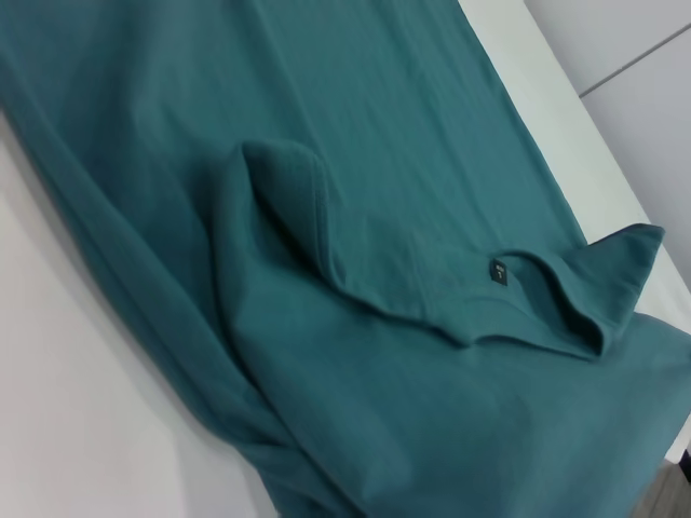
distance camera the surface at (416, 157)
Use metres.
0.409 meters.
what is distance of the shirt near (378, 162) to the camera
Use metres.
0.369 meters.
What's the distance from my viewpoint to the surface at (309, 103)? Use metres.
0.342 meters.
Depth to the surface at (368, 72), please. Use metres.
0.416 meters.
Between the surface at (199, 364) and the surface at (585, 133), what's closest to the camera?
The surface at (199, 364).
From the camera's point of view, is the surface at (539, 97) or the surface at (36, 318) farther away?
The surface at (539, 97).
Distance from the surface at (368, 72) to the shirt near (378, 162)? Use metres.
0.079 meters.
Say how far the surface at (416, 157) is from the surface at (309, 103). Use metres.
0.094 meters.
